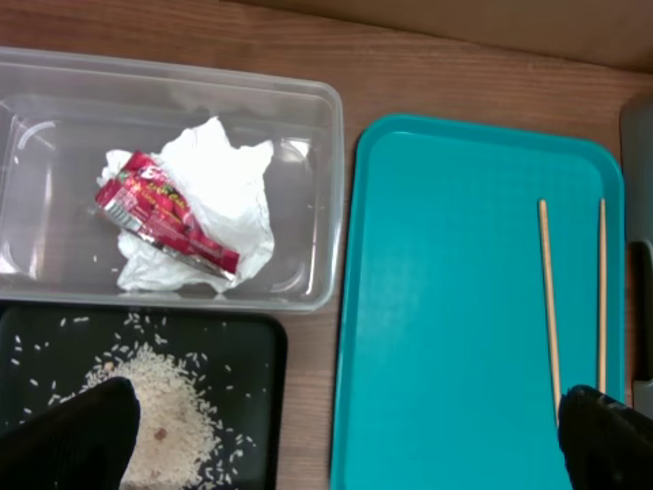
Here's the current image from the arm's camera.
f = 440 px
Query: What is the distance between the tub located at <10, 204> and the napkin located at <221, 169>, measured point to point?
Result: Approximately 194 mm
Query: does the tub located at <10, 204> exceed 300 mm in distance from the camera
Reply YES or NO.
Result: YES
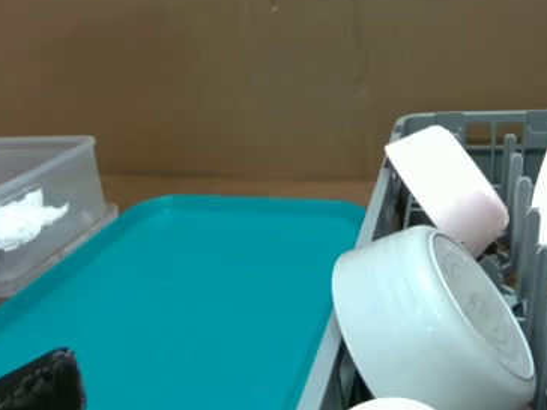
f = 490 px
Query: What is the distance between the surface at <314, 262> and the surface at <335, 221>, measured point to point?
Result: Approximately 83 mm
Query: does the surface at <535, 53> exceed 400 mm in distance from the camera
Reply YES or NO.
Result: YES
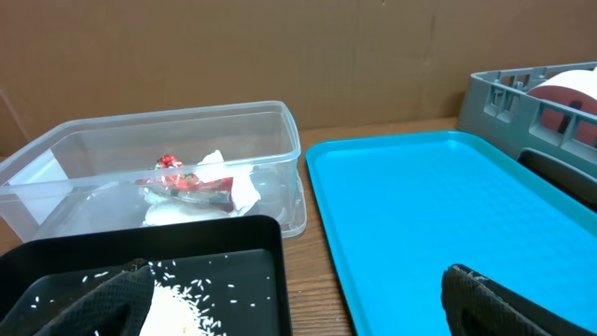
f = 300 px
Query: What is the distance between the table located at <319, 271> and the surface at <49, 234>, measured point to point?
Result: Approximately 287 mm
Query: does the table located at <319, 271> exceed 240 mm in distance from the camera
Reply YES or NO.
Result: YES
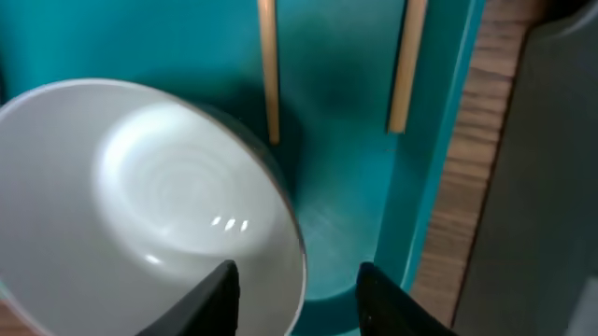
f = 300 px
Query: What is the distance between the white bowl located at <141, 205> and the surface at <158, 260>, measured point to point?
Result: Approximately 30 mm
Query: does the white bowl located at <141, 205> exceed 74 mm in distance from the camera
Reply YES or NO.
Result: YES
